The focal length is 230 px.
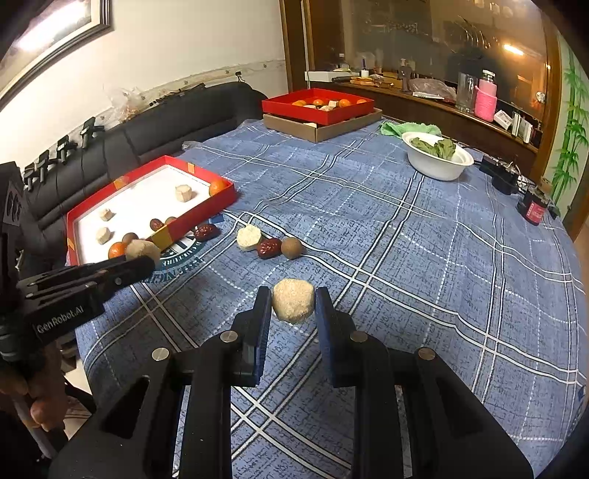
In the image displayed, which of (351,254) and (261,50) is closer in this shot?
(351,254)

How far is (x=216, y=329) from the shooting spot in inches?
7.06

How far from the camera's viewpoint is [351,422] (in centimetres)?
11.6

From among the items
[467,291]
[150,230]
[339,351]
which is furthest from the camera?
[150,230]

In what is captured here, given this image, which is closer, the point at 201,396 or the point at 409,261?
the point at 201,396

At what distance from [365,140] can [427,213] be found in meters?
0.280

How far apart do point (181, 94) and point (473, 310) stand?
61.72 inches

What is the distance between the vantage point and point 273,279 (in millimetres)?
215

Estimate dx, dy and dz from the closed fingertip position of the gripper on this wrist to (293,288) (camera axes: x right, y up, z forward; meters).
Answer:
(0.000, 0.012, -0.015)

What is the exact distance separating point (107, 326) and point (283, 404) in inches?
7.84

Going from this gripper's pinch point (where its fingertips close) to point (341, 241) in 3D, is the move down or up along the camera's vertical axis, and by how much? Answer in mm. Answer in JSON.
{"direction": "up", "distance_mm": 36}

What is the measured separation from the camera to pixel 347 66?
3.314 feet

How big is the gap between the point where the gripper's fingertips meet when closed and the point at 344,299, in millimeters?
82

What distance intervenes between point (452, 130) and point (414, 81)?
37.4 centimetres

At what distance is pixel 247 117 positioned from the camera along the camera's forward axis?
122.6 cm

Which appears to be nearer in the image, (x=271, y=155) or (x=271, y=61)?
(x=271, y=155)

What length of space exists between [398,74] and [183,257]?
114.6 cm

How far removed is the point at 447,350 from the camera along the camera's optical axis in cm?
14.2

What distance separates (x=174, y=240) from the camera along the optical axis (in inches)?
10.32

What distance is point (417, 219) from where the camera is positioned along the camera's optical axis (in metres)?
0.261

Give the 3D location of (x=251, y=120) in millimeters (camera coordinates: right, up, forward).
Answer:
(-206, 619, 1040)

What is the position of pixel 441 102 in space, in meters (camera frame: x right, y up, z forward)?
(0.562, 0.515, 0.588)

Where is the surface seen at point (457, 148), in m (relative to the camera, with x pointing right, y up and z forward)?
(0.334, 0.186, 0.336)

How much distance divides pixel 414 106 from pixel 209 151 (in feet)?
2.406

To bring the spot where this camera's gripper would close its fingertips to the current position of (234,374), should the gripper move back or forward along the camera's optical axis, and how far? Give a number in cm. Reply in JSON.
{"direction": "back", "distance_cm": 6.7}

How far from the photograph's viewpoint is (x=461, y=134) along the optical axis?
55.3 centimetres

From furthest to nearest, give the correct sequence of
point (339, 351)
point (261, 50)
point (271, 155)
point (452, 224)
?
point (261, 50), point (271, 155), point (452, 224), point (339, 351)
